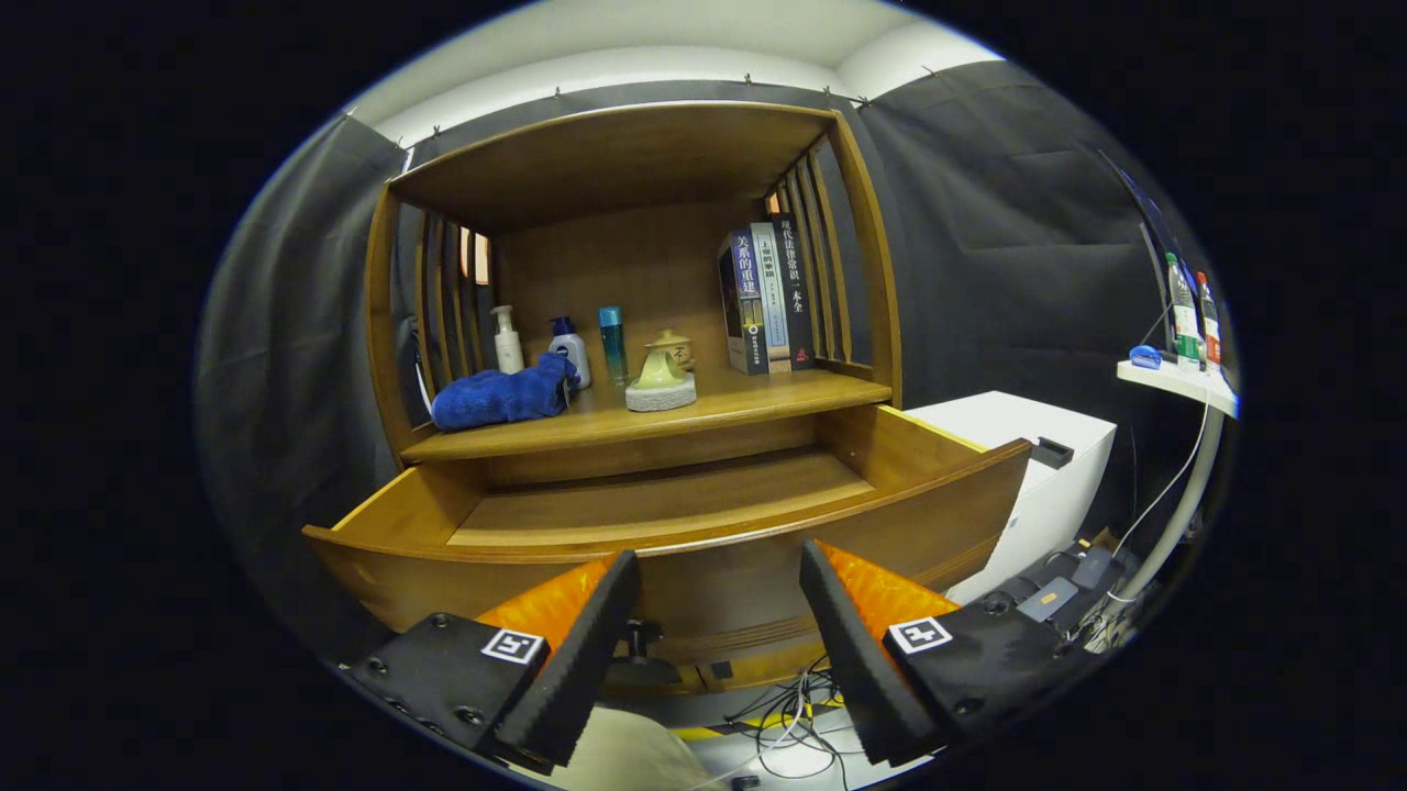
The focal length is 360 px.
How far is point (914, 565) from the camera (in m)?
0.165
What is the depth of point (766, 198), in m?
0.569
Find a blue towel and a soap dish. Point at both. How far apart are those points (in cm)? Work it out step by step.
Blue towel: at (496, 397), depth ~ 35.4 cm
Soap dish: at (646, 399), depth ~ 35.5 cm
Gap across the image ~ 17.9 cm
Depth gap = 35.5 - 35.4 = 0.1 cm
Distance = sqrt(gap across the image**2 + depth gap**2) = sqrt(17.9**2 + 0.1**2) = 17.9 cm
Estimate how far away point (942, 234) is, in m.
0.898
